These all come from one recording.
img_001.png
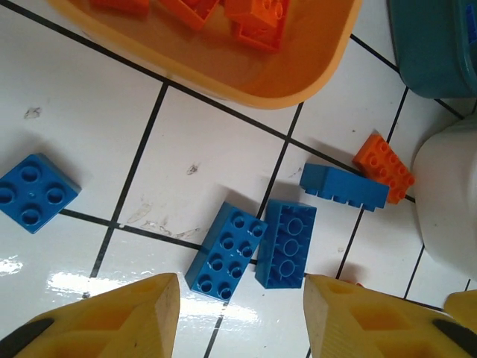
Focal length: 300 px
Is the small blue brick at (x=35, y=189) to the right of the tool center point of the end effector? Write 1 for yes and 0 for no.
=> 0
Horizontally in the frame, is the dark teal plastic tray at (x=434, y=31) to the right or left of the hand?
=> right
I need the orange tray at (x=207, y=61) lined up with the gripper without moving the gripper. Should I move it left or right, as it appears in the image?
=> right
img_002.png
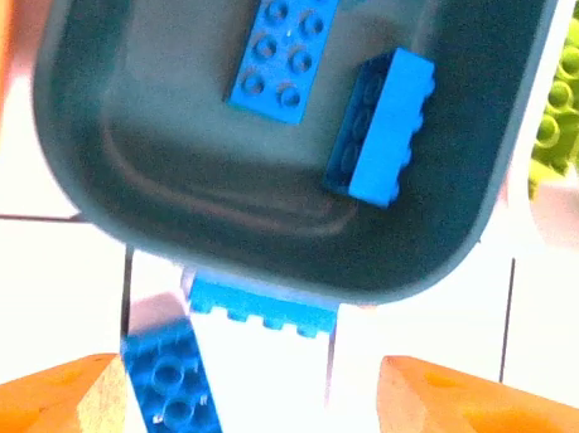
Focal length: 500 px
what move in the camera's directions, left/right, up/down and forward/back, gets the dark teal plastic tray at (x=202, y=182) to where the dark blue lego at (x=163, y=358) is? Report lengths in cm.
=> 1.5 to the left, 7.4 down, 1.7 back
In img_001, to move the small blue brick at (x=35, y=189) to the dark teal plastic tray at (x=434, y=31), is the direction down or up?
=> up
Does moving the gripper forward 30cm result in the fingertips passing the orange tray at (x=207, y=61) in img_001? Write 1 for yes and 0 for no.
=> 1
